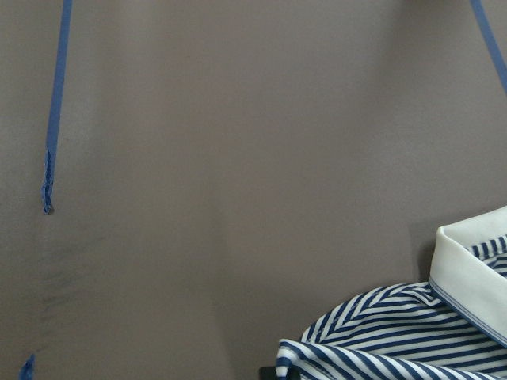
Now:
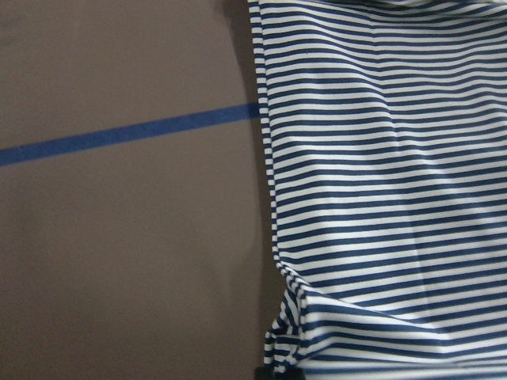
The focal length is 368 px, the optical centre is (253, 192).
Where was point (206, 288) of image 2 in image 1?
out of view
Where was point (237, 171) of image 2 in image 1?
out of view
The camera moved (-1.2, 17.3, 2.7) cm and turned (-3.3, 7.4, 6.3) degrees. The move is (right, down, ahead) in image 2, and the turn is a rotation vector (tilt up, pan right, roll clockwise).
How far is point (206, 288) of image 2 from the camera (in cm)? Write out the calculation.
Match in image 1: out of view, so can't triangulate
Depth ~ 19.3 cm
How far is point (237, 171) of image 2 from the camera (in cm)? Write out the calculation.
Match in image 1: out of view, so can't triangulate
Depth ~ 21.2 cm
